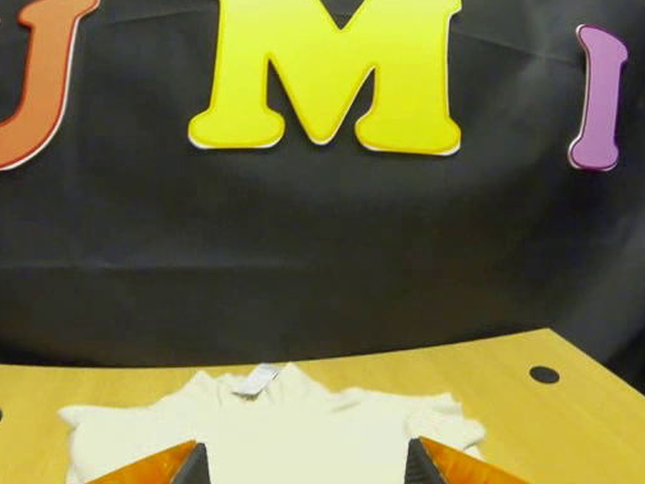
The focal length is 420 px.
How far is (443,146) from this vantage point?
20.26 inches

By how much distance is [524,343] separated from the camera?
2.071 ft

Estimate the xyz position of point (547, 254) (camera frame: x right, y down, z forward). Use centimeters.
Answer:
(37.6, 1.6, 61.2)

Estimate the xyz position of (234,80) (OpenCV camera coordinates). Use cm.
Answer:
(-10.0, -21.6, 43.7)

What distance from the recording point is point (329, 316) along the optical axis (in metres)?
0.570

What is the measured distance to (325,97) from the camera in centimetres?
46.1

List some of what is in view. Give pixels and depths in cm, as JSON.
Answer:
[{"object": "wooden table", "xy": [614, 450], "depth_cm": 37.1}, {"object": "cream-white garment", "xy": [282, 473], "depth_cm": 33.5}]

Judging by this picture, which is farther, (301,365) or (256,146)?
(301,365)

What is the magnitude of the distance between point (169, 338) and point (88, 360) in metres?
0.145

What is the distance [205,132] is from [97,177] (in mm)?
151

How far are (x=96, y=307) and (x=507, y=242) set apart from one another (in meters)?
0.613

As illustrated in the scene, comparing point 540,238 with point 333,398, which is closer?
point 333,398

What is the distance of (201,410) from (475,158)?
1.706 ft

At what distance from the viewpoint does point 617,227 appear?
0.630 m

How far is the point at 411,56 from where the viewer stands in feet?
1.529

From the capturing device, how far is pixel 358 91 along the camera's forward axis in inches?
18.43

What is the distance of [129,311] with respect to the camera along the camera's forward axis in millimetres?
506
